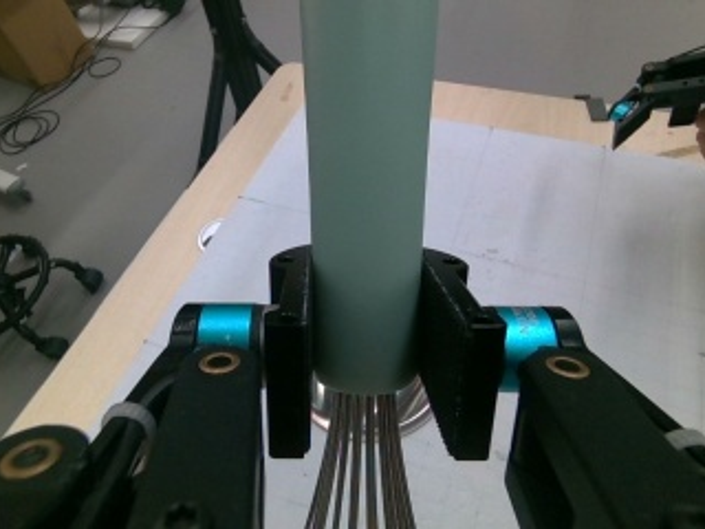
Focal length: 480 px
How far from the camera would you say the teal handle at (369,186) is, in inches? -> Roughly 3 inches.
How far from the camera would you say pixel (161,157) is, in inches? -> Roughly 61 inches.
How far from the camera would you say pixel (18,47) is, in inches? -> Roughly 66 inches.
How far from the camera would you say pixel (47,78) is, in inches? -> Roughly 71 inches.
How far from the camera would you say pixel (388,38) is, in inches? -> Roughly 3 inches.
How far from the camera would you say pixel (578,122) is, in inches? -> Roughly 24 inches.
